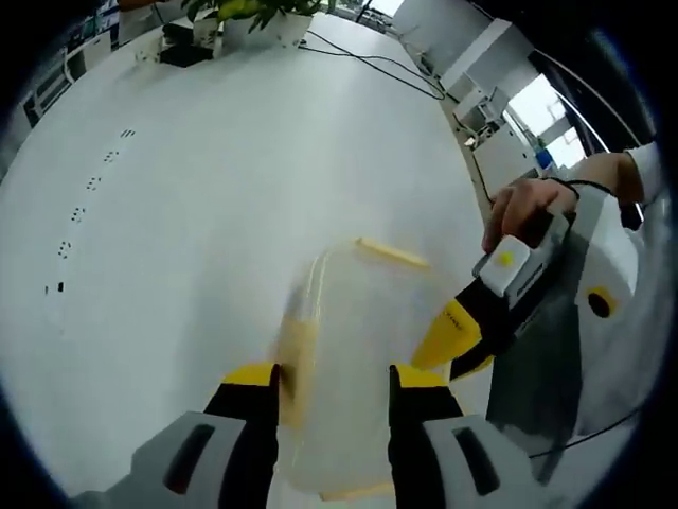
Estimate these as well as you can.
what is distance of point 212,292 to the camera
a) 2.3 cm b) 8.6 cm c) 4.4 cm d) 16.6 cm
Answer: d
How much more remote from the camera is point 315,72 than point 367,159?
a) 7.6 cm b) 4.6 cm c) 2.8 cm
Answer: b
Can you tell me which is farther away, point 351,170 or point 332,415?
a) point 351,170 b) point 332,415
Answer: a
Estimate the camera's range to point 287,445.
a) 14.6 cm b) 75.6 cm c) 25.3 cm d) 43.7 cm
Answer: a
Judging from the image, how far is point 332,415 from point 315,72?
a) 133.3 cm b) 85.2 cm c) 34.7 cm d) 54.4 cm
Answer: d
